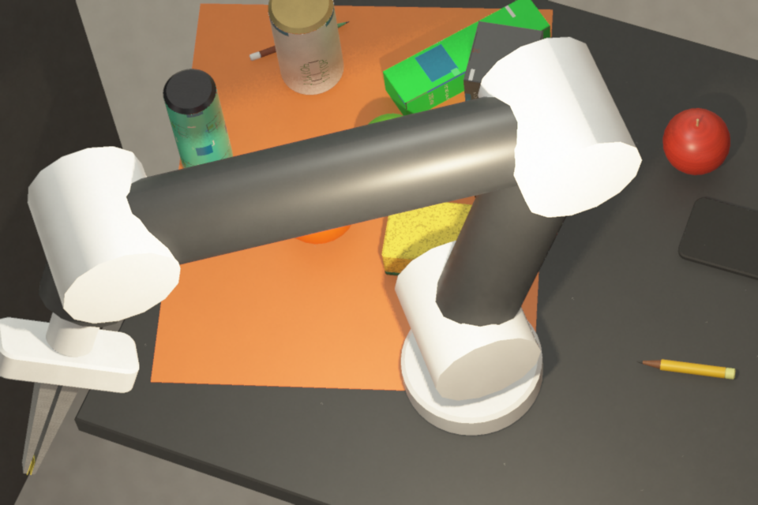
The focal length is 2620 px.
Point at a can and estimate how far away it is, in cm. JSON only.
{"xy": [197, 117], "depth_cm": 256.6}
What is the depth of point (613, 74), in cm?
269.6
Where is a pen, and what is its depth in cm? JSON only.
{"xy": [691, 368], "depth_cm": 251.5}
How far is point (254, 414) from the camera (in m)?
2.540
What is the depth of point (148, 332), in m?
2.593
